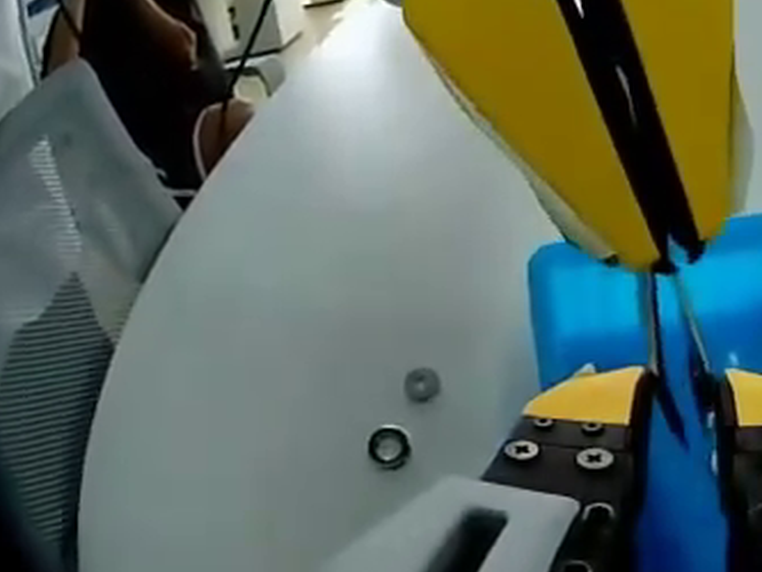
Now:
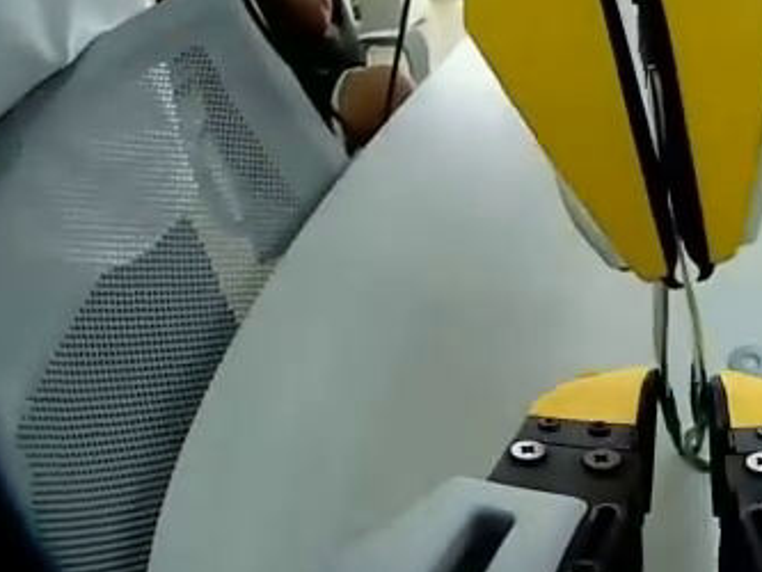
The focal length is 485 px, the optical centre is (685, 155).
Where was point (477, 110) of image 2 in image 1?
[275, 157]
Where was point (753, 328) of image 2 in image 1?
[430, 352]
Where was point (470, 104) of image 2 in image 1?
[272, 150]
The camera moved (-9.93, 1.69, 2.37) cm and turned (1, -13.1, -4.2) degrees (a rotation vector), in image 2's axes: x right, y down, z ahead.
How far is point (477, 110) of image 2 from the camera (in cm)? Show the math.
In image 1: (275, 157)
Lens distortion: too large to triangulate
Depth ≈ 31.3 cm
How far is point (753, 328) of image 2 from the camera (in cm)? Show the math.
In image 1: (430, 352)
Lens distortion: too large to triangulate
Depth ≈ 17.2 cm
